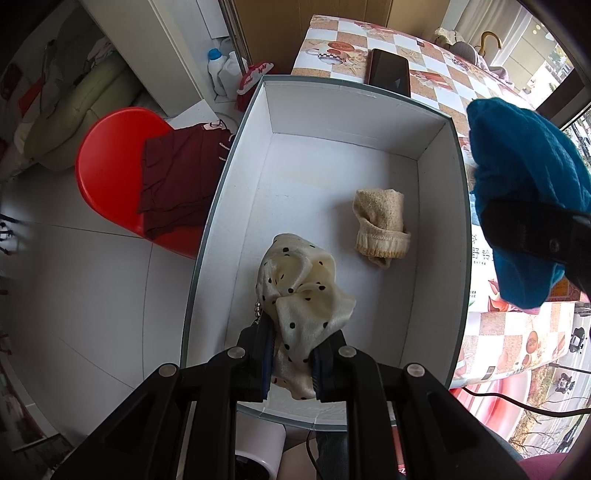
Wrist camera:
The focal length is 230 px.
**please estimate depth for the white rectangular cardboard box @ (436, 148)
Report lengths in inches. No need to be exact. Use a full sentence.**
Measured from the camera, the white rectangular cardboard box @ (436, 148) is 8 inches away.

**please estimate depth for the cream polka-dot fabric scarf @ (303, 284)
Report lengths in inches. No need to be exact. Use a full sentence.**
Measured from the camera, the cream polka-dot fabric scarf @ (303, 284) is 4 inches away.

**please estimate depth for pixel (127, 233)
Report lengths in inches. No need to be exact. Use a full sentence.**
Measured from the camera, pixel (127, 233) is 34 inches away.

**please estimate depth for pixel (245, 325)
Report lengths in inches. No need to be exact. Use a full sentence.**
Measured from the camera, pixel (245, 325) is 9 inches away.

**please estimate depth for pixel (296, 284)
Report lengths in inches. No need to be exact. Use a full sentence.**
Measured from the camera, pixel (296, 284) is 4 inches away.

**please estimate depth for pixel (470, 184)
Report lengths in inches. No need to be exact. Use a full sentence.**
Measured from the camera, pixel (470, 184) is 10 inches away.

